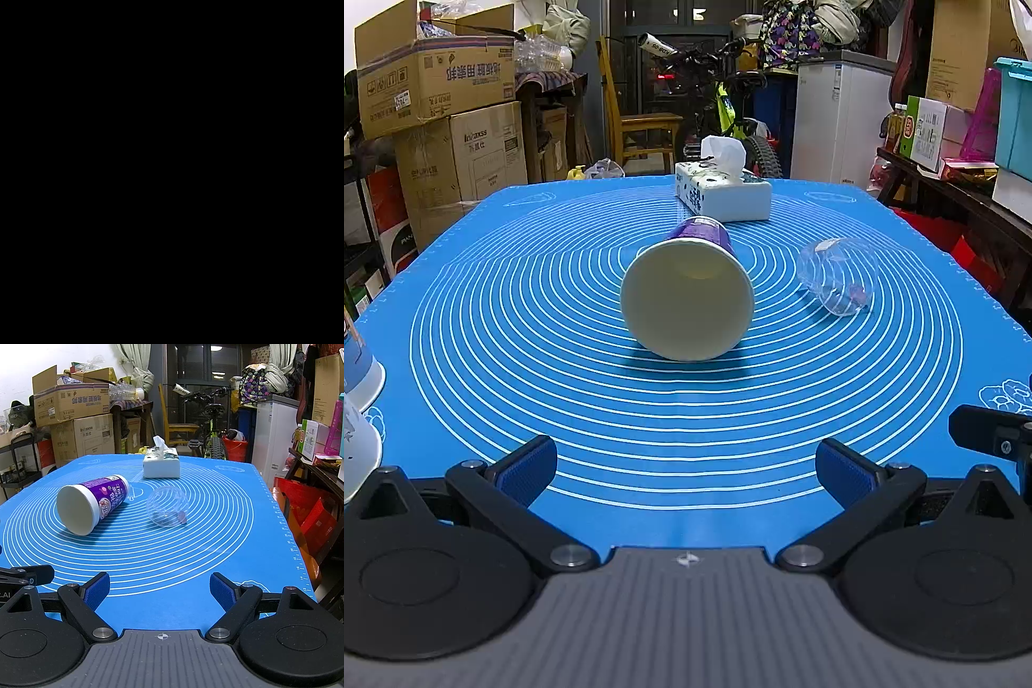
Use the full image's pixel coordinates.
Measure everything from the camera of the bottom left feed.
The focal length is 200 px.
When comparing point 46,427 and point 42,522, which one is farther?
point 46,427

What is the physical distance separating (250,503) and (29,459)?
1.335m

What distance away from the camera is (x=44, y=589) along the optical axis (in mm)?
182

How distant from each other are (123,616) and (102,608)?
0.96 inches

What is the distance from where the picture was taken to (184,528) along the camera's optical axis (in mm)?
299

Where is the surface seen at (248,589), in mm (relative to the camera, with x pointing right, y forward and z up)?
(38, 87, -35)

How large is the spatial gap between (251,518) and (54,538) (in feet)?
1.090

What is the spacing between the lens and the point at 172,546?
262mm

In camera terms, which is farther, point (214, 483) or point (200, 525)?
point (214, 483)

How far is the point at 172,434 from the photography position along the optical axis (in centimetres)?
210.5

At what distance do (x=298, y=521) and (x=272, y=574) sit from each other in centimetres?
86.8

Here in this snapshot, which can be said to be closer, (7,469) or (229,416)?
(7,469)

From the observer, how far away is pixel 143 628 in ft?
0.518

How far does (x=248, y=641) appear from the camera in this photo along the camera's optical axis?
0.156 ft

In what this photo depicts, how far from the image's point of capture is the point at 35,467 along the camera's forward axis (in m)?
1.041

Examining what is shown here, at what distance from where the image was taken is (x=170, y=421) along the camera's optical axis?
8.183ft

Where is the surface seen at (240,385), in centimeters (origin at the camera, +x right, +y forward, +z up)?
(74.5, 168.3, 140.8)
